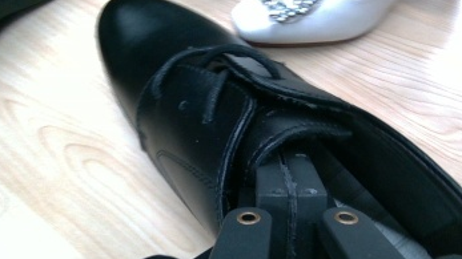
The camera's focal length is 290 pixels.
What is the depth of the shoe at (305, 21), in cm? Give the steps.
Physical size ≈ 10.8 cm
Opposite edges: (233, 21), (380, 21)
Apparent size = 380 - 233 = 147 px
Distance = focal length · physical size / apparent size = 290 · 10.8 / 147 = 21.3 cm
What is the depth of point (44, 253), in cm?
18.6
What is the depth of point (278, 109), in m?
0.105
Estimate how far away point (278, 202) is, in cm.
8.1
